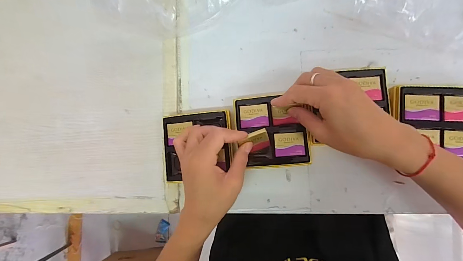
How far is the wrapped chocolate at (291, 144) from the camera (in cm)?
31.3
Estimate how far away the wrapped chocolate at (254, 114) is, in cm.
32.5
